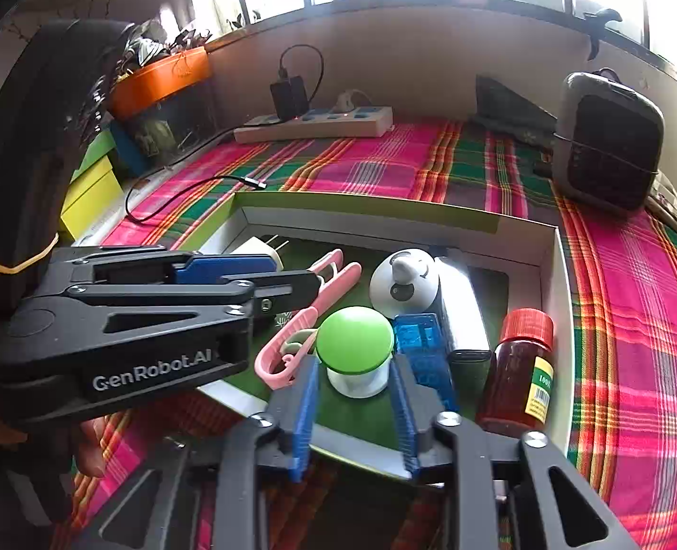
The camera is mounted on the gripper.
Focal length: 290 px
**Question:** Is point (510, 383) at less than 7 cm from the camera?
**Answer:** No

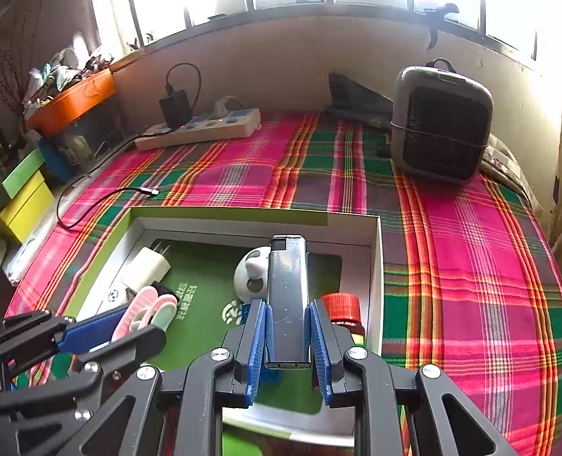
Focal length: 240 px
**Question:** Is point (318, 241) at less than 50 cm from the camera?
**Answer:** Yes

